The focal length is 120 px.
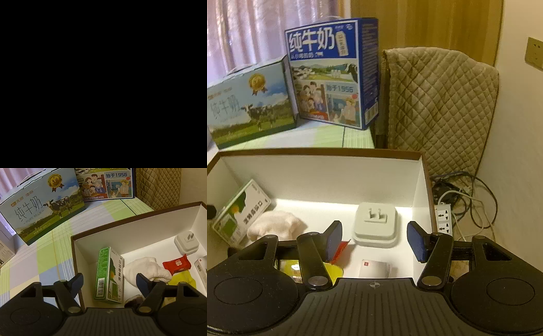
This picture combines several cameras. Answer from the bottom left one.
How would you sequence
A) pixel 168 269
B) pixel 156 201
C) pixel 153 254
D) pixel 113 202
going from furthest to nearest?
pixel 156 201 > pixel 113 202 > pixel 153 254 > pixel 168 269

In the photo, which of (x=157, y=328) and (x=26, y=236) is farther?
(x=26, y=236)

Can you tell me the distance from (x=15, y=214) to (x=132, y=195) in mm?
436

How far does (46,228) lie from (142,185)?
486 mm

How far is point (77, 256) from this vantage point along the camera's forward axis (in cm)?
21.7

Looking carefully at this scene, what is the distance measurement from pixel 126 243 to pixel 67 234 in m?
0.214

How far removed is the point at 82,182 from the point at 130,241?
30.9 centimetres

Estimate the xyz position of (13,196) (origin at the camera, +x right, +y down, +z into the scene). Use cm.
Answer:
(-27.0, -16.0, 25.5)

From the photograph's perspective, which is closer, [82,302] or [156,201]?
[82,302]

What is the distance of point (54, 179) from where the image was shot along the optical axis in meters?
0.303

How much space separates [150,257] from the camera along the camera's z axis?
0.299 m

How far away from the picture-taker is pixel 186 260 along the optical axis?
0.243m

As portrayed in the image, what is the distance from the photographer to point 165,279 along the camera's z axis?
221 mm

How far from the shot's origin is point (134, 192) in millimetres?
424

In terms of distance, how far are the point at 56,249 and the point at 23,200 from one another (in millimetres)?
197

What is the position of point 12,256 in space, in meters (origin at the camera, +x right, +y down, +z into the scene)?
(-0.370, 0.022, 0.385)

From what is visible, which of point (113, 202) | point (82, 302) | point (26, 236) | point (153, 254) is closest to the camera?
point (82, 302)

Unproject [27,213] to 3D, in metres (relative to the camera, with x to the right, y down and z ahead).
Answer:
(-0.249, -0.123, 0.322)

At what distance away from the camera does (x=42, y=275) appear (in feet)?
1.075

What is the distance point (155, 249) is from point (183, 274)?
0.343ft

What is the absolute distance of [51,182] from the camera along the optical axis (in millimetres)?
304

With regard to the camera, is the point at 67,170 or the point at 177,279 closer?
the point at 177,279

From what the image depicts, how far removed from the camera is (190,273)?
0.246 m
